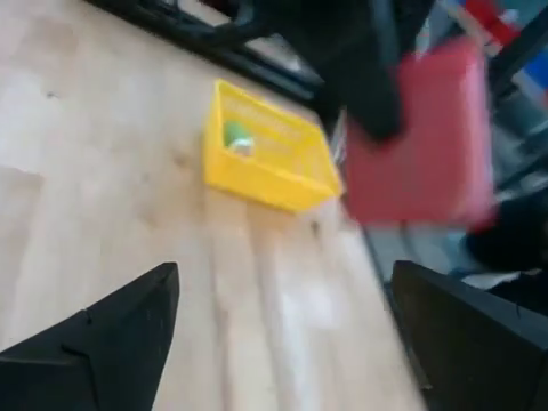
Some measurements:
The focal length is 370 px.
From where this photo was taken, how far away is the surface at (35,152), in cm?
The depth is 27.6 centimeters.
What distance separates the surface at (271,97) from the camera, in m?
About 0.571 meters.
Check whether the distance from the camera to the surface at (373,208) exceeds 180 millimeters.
No.
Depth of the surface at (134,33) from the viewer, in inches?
The depth is 17.7 inches.
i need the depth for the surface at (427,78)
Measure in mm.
Estimated at 119 millimeters.
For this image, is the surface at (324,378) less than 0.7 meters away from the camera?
Yes.
